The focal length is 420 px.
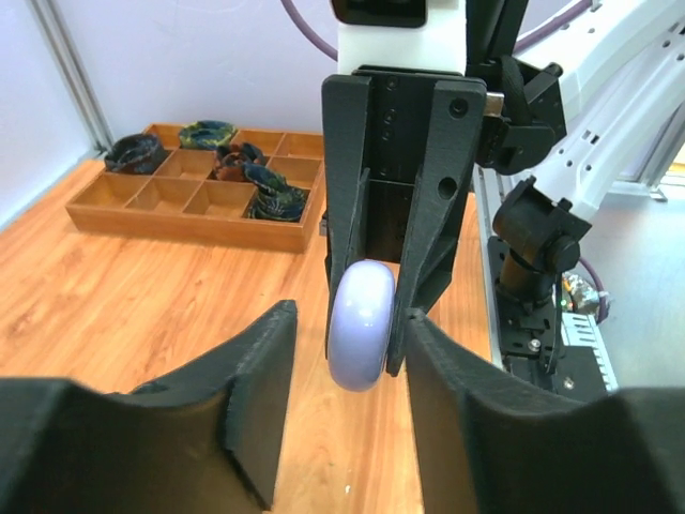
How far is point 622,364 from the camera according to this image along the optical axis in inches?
18.00

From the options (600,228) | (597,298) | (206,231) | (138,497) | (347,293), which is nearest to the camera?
(138,497)

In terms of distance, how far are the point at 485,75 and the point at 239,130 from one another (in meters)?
0.575

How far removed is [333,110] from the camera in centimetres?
18.3

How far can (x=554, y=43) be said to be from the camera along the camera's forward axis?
0.299 m

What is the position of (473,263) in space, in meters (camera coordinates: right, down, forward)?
(0.170, 0.004, 0.571)

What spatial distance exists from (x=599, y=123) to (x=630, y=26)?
0.109 metres

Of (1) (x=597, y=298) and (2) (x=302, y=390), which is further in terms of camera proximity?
(1) (x=597, y=298)

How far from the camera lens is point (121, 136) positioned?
83.6 centimetres

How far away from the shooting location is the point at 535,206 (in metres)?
0.430

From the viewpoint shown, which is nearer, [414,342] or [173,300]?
[414,342]

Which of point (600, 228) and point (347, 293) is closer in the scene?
point (347, 293)

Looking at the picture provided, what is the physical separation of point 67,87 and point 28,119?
10.8 centimetres

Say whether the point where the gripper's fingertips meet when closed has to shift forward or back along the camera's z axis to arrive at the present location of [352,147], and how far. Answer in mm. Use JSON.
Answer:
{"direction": "forward", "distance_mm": 35}

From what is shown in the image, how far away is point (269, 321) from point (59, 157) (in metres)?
0.835

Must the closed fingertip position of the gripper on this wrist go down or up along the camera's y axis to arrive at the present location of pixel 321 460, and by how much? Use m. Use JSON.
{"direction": "down", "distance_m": 0.166}

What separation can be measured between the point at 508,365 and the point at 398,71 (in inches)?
14.43

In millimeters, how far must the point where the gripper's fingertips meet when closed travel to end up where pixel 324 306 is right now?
371

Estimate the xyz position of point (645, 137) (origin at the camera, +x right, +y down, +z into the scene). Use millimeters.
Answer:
(282, -117, 393)

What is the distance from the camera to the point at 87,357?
1.517ft

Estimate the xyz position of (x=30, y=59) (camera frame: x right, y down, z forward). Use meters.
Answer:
(-0.517, -0.326, 0.671)

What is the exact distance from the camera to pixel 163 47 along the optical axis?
703 millimetres

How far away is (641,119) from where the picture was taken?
0.379 metres

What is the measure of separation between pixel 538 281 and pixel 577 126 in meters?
0.168

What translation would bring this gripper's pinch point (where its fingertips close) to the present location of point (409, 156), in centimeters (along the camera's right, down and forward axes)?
(2.9, -6.7, 4.7)

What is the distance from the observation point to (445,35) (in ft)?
0.595

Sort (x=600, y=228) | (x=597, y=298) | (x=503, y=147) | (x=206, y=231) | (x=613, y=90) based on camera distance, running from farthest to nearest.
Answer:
(x=600, y=228)
(x=206, y=231)
(x=597, y=298)
(x=613, y=90)
(x=503, y=147)
